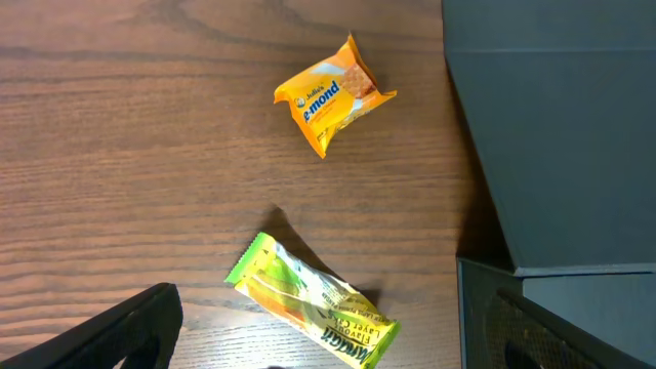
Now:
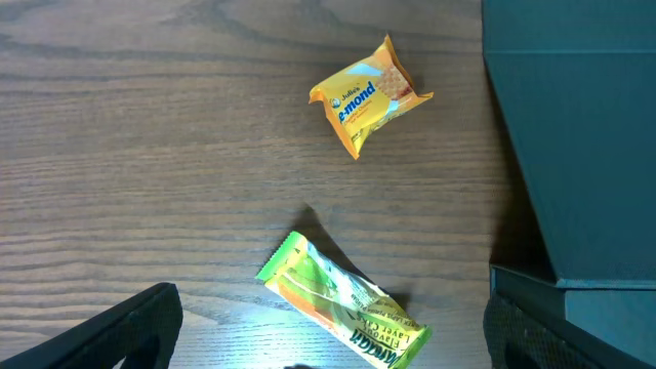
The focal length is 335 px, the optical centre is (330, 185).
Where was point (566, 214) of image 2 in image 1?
[523, 206]
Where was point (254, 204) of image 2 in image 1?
[222, 206]
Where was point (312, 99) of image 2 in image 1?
[277, 99]
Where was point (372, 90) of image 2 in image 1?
[336, 89]
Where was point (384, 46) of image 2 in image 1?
[348, 45]
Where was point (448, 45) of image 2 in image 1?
[410, 44]
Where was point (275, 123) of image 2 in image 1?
[240, 124]
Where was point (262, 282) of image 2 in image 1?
[232, 285]
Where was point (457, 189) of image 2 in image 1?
[423, 185]
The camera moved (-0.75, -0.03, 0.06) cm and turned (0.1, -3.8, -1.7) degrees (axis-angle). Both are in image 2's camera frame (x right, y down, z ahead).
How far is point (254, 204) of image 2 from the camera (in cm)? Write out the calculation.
Same point in image 1: (222, 206)
Lens distortion: small
Corrected for the turn = (222, 206) rotated by (-0.1, 3.8, 1.7) degrees = (245, 203)
Disparity in x = 245 - 254 = -9 px, too small to triangulate
Depth by eye ≈ 26.0 cm
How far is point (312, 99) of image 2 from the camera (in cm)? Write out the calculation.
Same point in image 1: (277, 99)
Lens distortion: small
Corrected for the turn = (277, 99) rotated by (-0.1, 3.8, 1.7) degrees = (302, 99)
Disparity in x = 302 - 312 = -10 px
Pixels from centre = 302 - 330 = -28 px
Depth = (focal length * move right - pixels from centre * move ahead) / disparity = (335 * (-0.75) - (-28) * 0.06) / (-10) = (-251.25 - (-1.68)) / (-10) = -249.57 / (-10) = 25.0 cm
